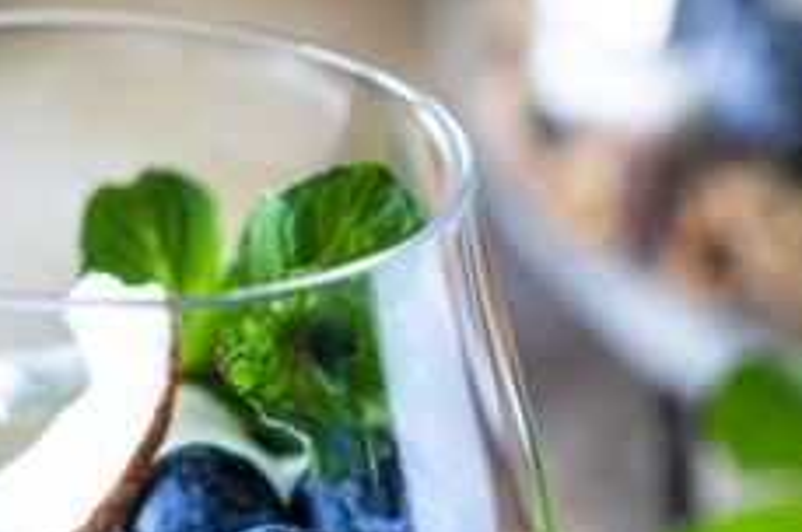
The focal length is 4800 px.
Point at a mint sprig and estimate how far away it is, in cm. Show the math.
Pixel: (271, 337)
Edges: (145, 173), (390, 411)
Size in the image = sqrt((390 - 145)^2 + (411 - 173)^2) = 342 px
Actual size: about 3.1 cm
Depth = focal length * actual size / size in the image = 4800 * 3.1 / 342 = 43.5 cm
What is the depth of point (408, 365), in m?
0.426
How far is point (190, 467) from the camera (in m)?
0.431
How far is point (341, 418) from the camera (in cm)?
42.4
